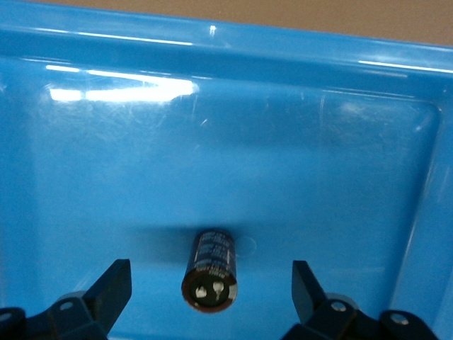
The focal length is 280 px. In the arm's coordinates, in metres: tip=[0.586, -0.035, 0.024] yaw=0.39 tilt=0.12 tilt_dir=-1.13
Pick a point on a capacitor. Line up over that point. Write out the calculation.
Capacitor: pixel (209, 283)
Spot straight below the gripper: (211, 276)
Offset right in the picture ~ 0.000 m
Offset up in the picture ~ 0.009 m (measured parallel to the ground, though from here the point appears below the landing spot)
Picture right, in the arm's axes = (cos(yaw), sin(yaw)) = (cos(0.39), sin(0.39)) = (0.925, 0.380)
Picture up, in the arm's axes = (-sin(yaw), cos(yaw)) = (-0.380, 0.925)
Move = offset right * picture right + offset up * picture up = 0.000 * (0.925, 0.380) + 0.009 * (-0.380, 0.925) = (-0.003, 0.008) m
Goal = tip + move = (0.586, -0.035) + (-0.003, 0.008) = (0.583, -0.027) m
Distance to move = sqrt((-0.003)**2 + 0.008**2) = 0.009 m
Lined up already (within 0.02 m)? 0.009 < 0.02, so yes
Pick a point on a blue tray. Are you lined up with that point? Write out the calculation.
Blue tray: pixel (151, 130)
Spot straight below the gripper: (211, 276)
Offset right in the picture ~ -0.036 m
Offset up in the picture ~ 0.086 m
Picture right, in the arm's axes = (cos(yaw), sin(yaw)) = (cos(0.39), sin(0.39)) = (0.925, 0.380)
Picture up, in the arm's axes = (-sin(yaw), cos(yaw)) = (-0.380, 0.925)
Move = offset right * picture right + offset up * picture up = -0.036 * (0.925, 0.380) + 0.086 * (-0.380, 0.925) = (-0.066, 0.066) m
Goal = tip + move = (0.586, -0.035) + (-0.066, 0.066) = (0.520, 0.031) m
Distance to move = sqrt((-0.066)**2 + 0.066**2) = 0.093 m
Lined up (within 0.02 m)? 0.093 >= 0.02, so no
